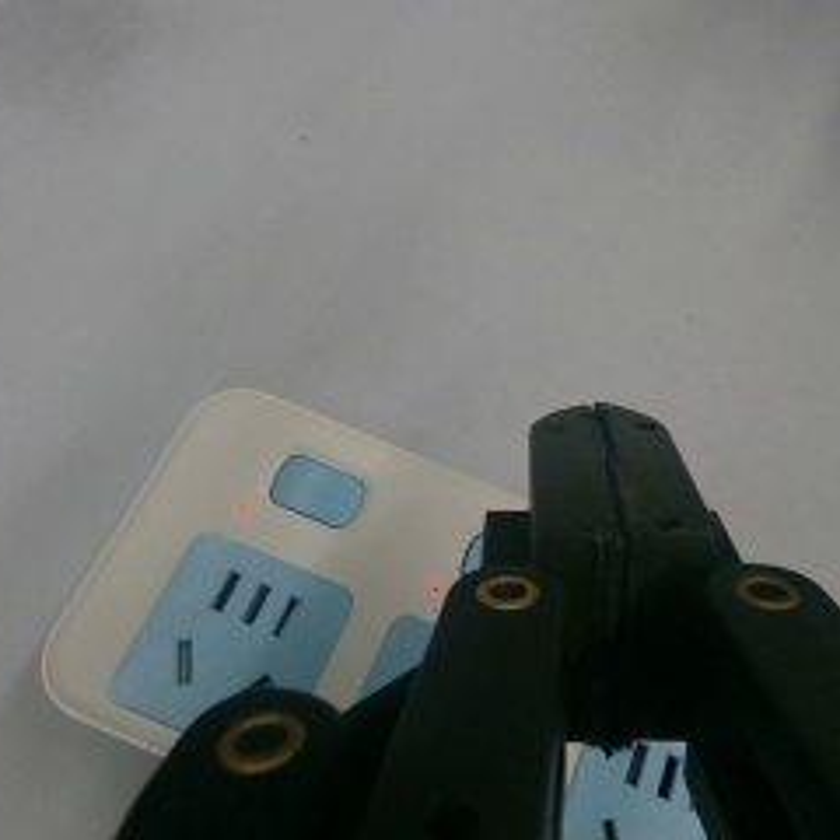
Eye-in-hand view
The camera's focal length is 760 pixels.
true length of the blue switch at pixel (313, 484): 1.8cm
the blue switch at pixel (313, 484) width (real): 1.2cm
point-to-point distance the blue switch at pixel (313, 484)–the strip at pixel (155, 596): 3.6cm
